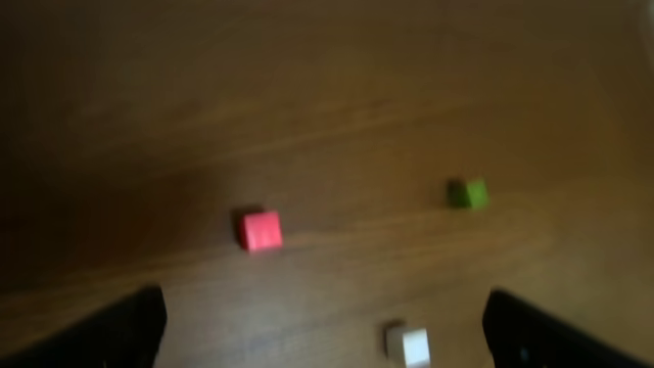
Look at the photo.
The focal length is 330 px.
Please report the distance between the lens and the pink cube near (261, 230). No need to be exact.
I'd estimate 25 cm.
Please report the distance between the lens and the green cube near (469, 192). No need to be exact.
I'd estimate 34 cm.
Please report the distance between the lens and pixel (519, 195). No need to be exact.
I'd estimate 40 cm.
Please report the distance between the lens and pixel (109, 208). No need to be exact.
I'd estimate 23 cm.
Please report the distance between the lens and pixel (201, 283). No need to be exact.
I'd estimate 25 cm.
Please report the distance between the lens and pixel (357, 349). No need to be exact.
I'd estimate 28 cm.
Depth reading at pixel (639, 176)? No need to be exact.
Looks like 52 cm.
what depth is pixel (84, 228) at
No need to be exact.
Approximately 23 cm.
